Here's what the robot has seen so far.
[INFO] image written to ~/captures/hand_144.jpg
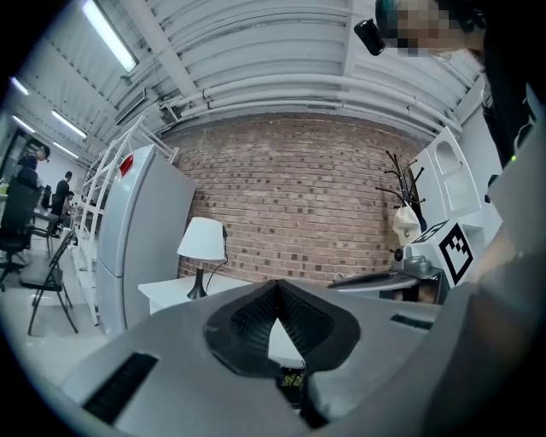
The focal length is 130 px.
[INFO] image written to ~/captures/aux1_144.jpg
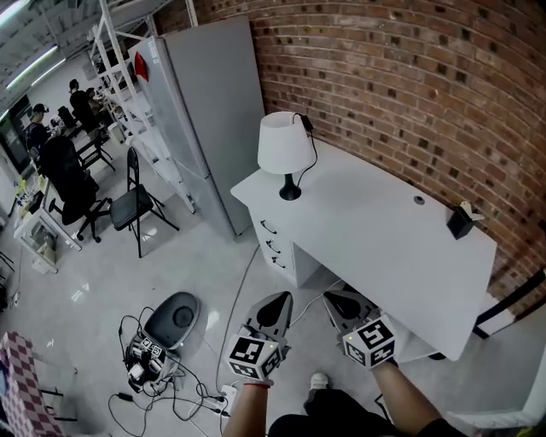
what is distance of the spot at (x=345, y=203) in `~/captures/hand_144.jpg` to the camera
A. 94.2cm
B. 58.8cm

A

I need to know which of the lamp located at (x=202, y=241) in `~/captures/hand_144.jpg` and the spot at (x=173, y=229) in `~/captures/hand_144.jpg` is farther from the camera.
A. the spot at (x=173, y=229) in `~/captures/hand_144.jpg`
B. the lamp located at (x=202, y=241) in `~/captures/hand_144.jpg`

A

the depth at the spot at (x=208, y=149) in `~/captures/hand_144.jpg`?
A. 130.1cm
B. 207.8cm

A

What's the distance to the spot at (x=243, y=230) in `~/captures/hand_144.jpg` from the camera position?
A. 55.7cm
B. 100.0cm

B

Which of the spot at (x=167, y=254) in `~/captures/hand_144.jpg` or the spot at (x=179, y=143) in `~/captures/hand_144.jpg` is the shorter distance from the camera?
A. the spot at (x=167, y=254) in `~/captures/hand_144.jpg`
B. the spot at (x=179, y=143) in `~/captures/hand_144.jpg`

A

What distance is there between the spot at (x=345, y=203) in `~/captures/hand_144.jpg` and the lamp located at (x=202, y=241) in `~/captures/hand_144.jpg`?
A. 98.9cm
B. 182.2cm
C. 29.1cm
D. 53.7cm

A

